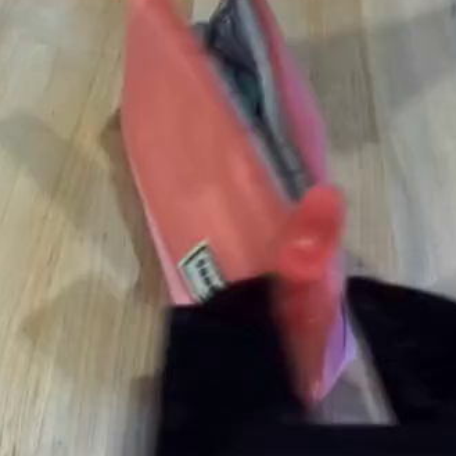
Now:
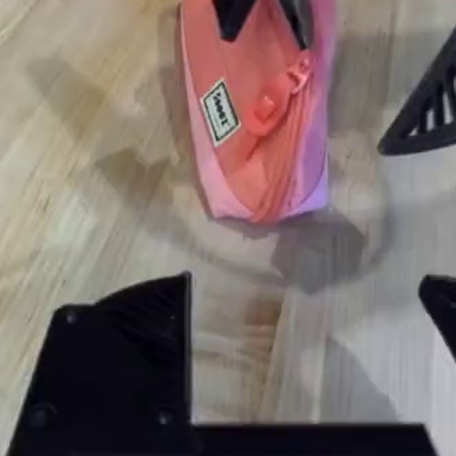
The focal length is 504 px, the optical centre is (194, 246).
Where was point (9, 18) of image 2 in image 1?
out of view
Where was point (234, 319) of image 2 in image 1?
out of view
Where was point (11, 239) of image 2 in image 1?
out of view
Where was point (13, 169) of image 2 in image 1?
out of view
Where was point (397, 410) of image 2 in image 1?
out of view
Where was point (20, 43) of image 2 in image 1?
out of view
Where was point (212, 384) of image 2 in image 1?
out of view
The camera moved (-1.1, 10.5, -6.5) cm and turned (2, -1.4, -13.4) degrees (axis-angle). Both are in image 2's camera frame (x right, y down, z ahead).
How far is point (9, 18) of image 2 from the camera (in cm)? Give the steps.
Same point in image 1: out of view, so can't triangulate
Estimated depth ≈ 35.8 cm
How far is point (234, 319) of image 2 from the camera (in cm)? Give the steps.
Same point in image 1: out of view, so can't triangulate
Estimated depth ≈ 27.6 cm
